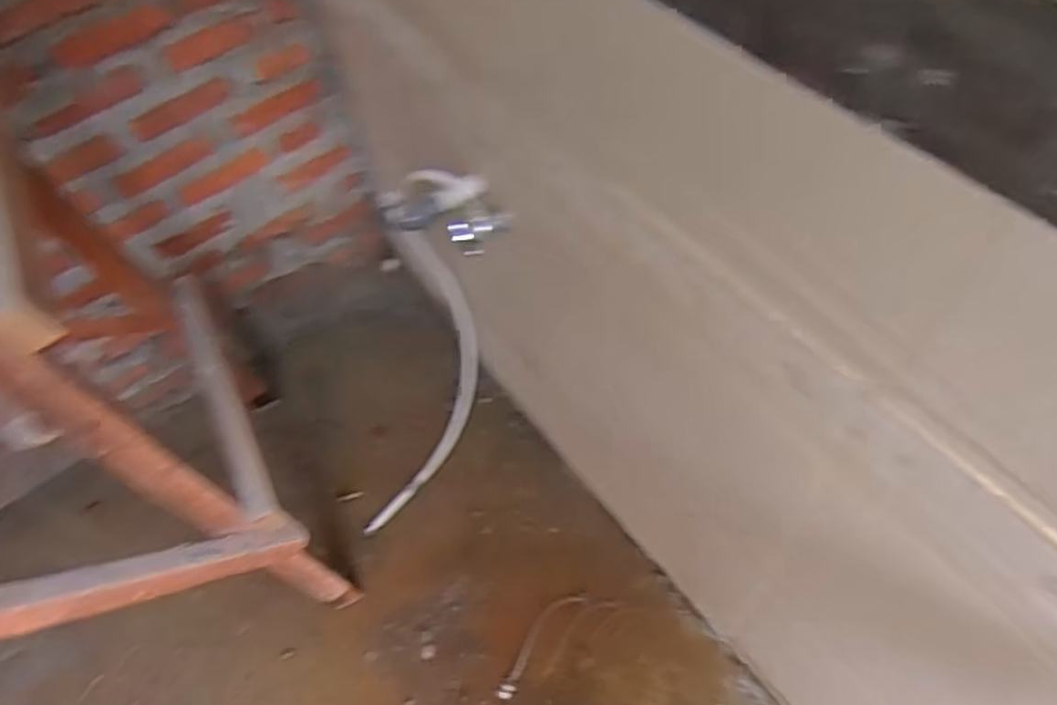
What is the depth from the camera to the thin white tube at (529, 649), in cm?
134.0
